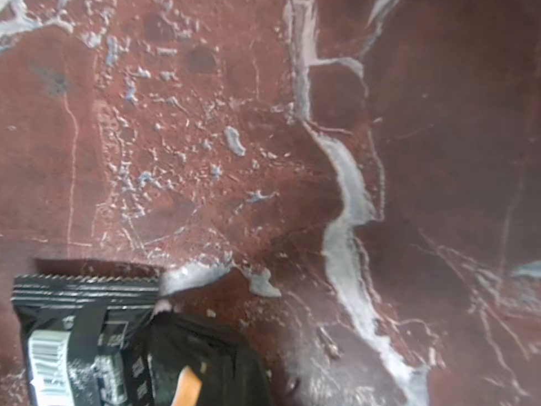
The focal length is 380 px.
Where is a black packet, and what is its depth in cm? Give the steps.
Location: (85, 317)
Opposite edges: (29, 389), (151, 386)
Apparent size = √((151 − 29)² + (389 − 386)²) = 122 px
Physical size ≈ 4.3 cm
Distance = focal length × physical size ÷ apparent size = 380 × 4.3 ÷ 122 = 13.4 cm
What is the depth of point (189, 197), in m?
0.131
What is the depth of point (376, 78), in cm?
11.8
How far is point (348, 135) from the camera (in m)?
0.121
